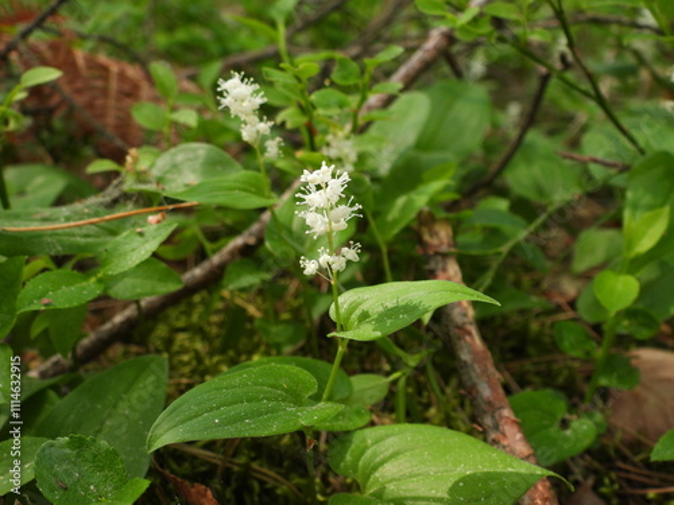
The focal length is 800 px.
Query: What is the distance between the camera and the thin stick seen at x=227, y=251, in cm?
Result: Estimated at 30.9cm.
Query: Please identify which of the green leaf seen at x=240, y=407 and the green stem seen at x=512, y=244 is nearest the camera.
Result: Pretty sure it's the green leaf.
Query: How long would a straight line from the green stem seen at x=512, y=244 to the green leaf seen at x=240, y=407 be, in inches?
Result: Straight line: 5.8in.
